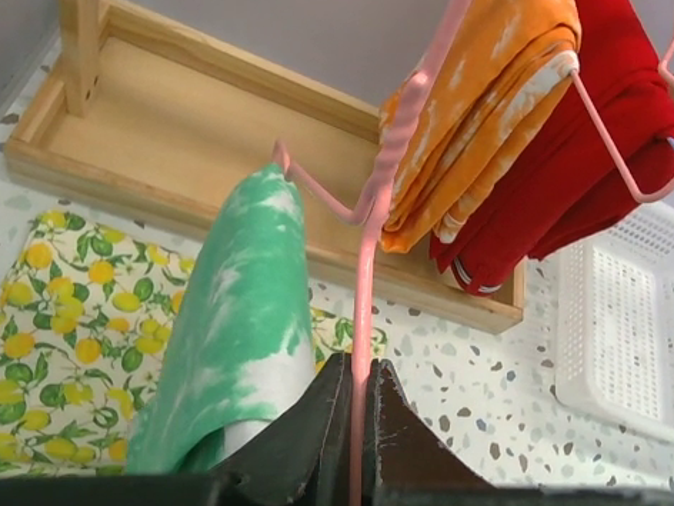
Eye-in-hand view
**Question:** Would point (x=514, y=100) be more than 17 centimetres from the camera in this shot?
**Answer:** yes

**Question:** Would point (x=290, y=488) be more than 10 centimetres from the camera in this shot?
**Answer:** no

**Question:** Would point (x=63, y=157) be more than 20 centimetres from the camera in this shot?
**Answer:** yes

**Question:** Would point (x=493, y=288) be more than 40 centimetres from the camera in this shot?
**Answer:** yes

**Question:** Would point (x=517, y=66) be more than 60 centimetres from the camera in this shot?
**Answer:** no

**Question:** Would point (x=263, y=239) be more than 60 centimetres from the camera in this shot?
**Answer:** no

